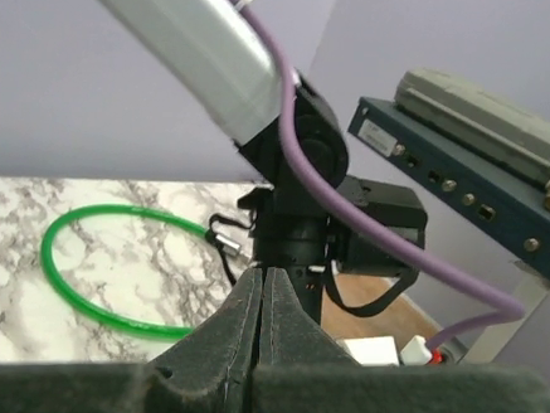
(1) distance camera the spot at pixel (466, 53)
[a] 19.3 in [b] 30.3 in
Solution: b
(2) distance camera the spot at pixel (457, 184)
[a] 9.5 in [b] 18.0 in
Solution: b
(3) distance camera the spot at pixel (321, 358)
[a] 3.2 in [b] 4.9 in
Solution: a
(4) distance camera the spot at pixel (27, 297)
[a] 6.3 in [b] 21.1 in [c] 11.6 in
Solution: b
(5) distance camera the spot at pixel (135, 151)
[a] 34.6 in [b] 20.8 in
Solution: a
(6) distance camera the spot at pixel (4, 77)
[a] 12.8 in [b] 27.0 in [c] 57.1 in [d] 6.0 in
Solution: b
